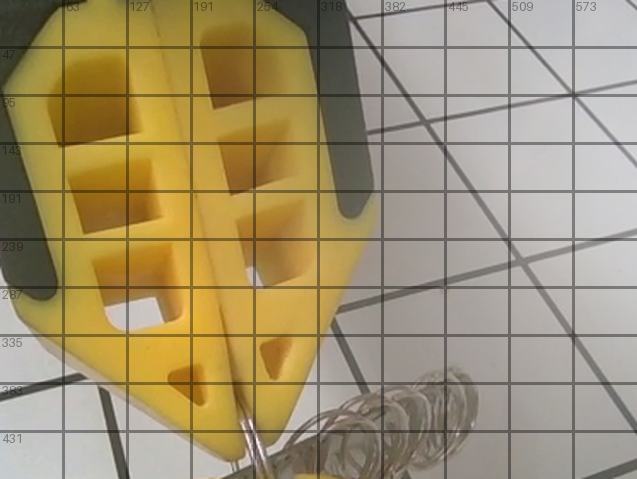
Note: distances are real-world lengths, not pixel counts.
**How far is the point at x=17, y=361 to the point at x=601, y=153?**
approx 32.0 cm

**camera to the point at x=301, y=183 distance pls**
It's about 9.4 cm away.

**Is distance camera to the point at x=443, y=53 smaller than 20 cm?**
No.

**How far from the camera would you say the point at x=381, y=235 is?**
About 32.9 cm.

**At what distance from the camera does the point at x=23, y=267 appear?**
Roughly 8.0 cm.

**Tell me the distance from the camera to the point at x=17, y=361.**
Maybe 25.8 cm.

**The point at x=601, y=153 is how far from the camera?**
It's 38.9 cm away.

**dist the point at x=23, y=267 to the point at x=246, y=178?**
I get 3.6 cm.

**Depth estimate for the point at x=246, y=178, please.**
Roughly 10.2 cm.

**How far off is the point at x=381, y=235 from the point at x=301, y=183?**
That's roughly 23.7 cm.

